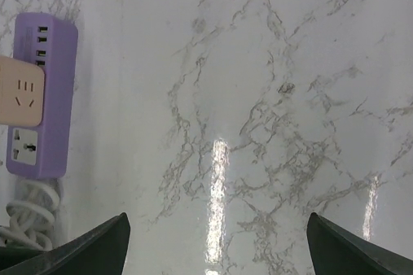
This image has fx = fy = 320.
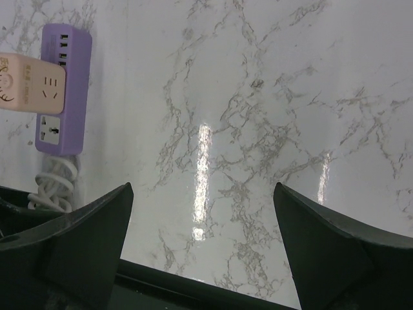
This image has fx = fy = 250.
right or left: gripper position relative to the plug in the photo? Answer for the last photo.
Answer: right
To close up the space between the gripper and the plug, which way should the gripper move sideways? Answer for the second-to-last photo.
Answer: left
